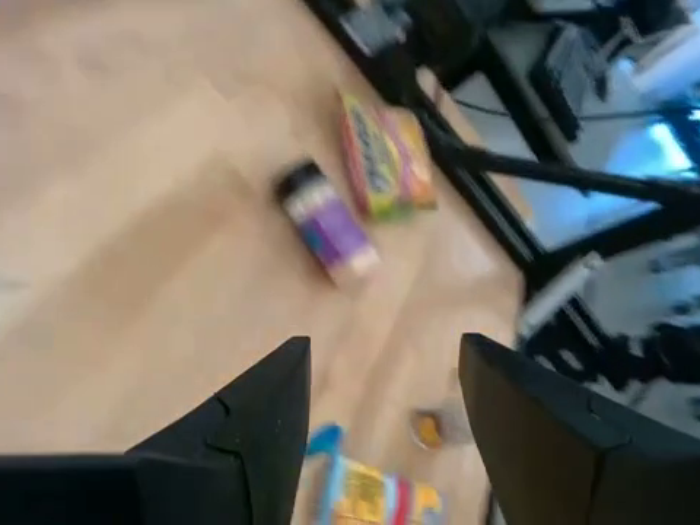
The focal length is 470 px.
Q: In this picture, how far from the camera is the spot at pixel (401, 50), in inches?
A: I'd estimate 24.1 in.
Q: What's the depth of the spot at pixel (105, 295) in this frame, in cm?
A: I'd estimate 29.4 cm.
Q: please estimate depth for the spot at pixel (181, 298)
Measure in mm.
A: Its depth is about 328 mm.
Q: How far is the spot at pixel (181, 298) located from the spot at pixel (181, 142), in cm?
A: I get 13.3 cm.
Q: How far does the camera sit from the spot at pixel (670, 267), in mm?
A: Maybe 4270 mm.
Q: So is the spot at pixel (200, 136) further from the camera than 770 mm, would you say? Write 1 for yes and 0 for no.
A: 0
